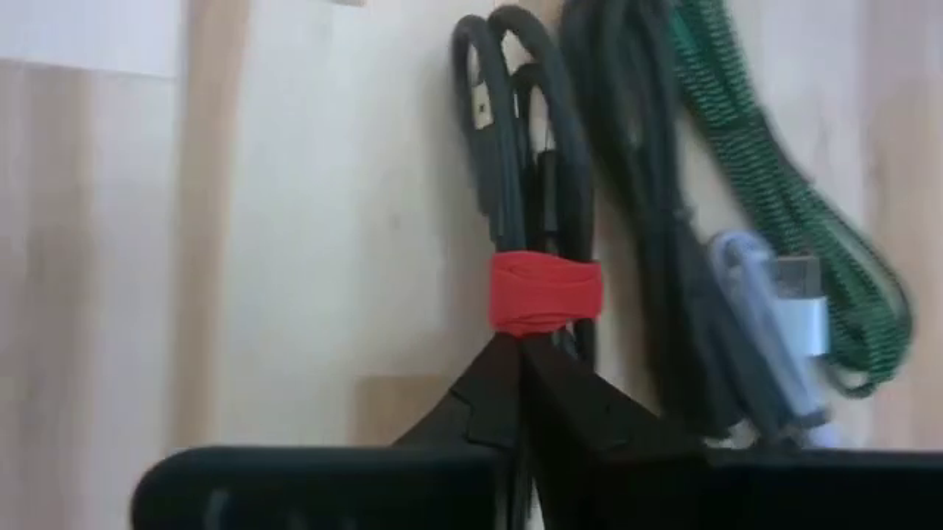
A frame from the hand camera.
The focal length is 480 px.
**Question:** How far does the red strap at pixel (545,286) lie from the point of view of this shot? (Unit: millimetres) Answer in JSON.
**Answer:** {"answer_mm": 104}

